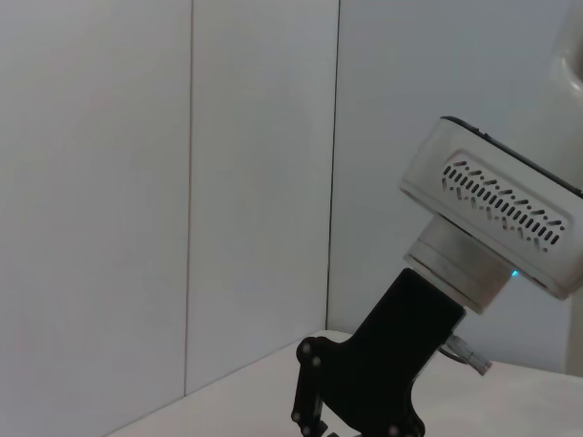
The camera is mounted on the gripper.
> Work out whether pixel [370, 249] or pixel [68, 192] is the more distant one.
Pixel [370, 249].
> Pixel [441, 60] to pixel [460, 22], how far (centimetres)?
6.3 cm.
> the camera and pixel [94, 220] more than 130 cm apart? (Y/N)
N.
> Next: pixel [166, 334] or pixel [460, 22], which is closer to the camera?
Pixel [166, 334].
> how about pixel [441, 60], is it farther than 40 cm from the camera
(Y/N)
Y.
